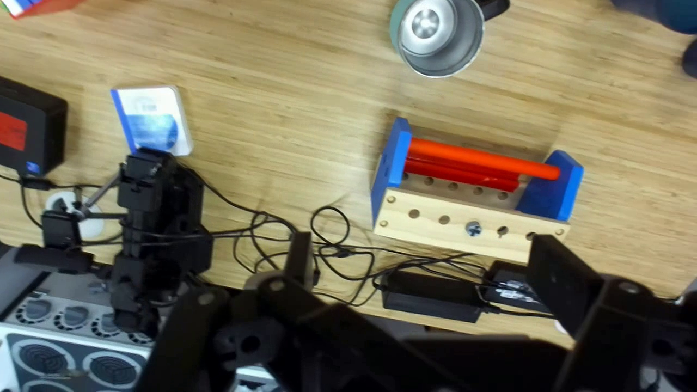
**Question:** Give the depth of the spot at pixel 655,165 relative to the camera. Report lengths in centimeters. No need to be exact.
**Answer:** 62

**Question:** Is the spot at pixel 539,193 or the spot at pixel 588,246 the nearer one?
**Answer:** spot at pixel 539,193

**Question:** When you look at this picture and think about how far things are from the camera, which would you say is nearer, the spot at pixel 37,372 or the spot at pixel 163,110?
**Answer:** spot at pixel 163,110

